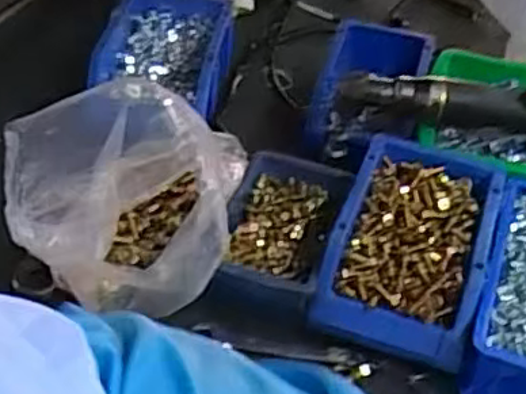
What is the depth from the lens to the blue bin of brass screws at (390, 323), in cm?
63.0
